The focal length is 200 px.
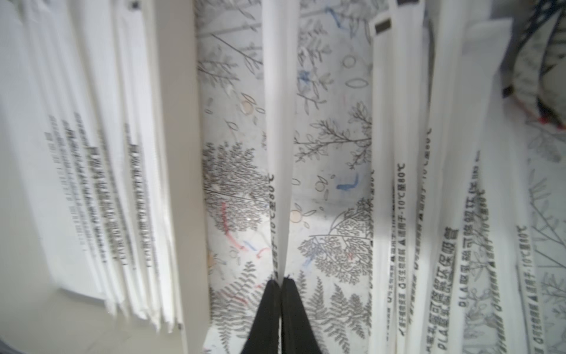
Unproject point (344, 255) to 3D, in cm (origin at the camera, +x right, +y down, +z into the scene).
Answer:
(4.3, 4.8, 13.1)

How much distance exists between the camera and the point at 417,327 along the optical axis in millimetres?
118

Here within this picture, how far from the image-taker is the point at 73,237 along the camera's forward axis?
0.173 m

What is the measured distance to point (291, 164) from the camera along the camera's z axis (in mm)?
122

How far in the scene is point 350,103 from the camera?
10.8 centimetres

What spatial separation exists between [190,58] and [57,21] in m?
0.096

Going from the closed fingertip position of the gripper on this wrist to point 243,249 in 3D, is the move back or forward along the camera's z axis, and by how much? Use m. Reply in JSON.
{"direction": "forward", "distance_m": 0.051}

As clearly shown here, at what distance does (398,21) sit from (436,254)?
11.0 cm

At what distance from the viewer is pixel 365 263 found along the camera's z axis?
13.1 cm

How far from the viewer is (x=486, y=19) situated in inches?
3.18

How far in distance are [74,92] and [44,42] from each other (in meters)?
0.033

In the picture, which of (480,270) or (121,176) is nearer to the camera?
(480,270)

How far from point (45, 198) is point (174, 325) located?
149 millimetres

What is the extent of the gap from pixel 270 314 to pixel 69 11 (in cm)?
19.6

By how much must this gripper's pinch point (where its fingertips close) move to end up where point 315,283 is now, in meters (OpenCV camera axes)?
(0.024, 0.020, 0.046)

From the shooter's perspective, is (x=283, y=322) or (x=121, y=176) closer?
(x=283, y=322)

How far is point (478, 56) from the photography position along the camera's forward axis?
82 mm

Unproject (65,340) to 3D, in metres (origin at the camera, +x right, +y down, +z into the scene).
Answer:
(-0.185, 0.131, 0.170)

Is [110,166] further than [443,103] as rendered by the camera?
Yes

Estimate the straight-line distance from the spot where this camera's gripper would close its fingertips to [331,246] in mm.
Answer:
50

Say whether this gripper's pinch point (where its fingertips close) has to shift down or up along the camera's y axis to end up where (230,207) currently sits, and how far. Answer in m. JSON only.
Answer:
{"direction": "up", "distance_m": 0.031}

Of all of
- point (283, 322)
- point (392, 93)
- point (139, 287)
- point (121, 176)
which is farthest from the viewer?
point (139, 287)

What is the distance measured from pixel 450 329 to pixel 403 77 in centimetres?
14.1

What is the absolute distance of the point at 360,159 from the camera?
0.115 meters

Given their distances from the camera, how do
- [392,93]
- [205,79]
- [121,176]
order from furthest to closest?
[121,176]
[205,79]
[392,93]

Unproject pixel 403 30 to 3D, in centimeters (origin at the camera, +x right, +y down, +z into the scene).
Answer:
(5.6, -6.2, 9.0)

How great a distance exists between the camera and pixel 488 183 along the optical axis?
101mm
